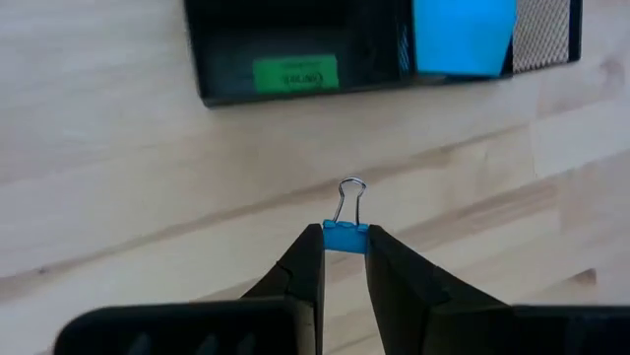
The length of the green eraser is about 4.8 centimetres.
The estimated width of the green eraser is 2.0 centimetres.
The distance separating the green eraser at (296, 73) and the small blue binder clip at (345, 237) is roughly 11.2 centimetres.
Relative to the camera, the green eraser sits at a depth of 18.0 centimetres.
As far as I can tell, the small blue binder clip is 10.2 centimetres from the camera.
